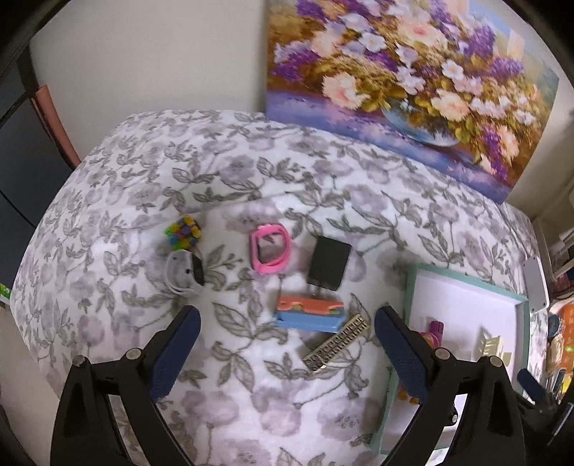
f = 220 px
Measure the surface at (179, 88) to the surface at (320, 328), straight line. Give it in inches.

25.3 inches

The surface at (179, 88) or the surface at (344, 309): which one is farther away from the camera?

The surface at (179, 88)

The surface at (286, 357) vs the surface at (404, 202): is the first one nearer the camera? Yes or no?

Yes

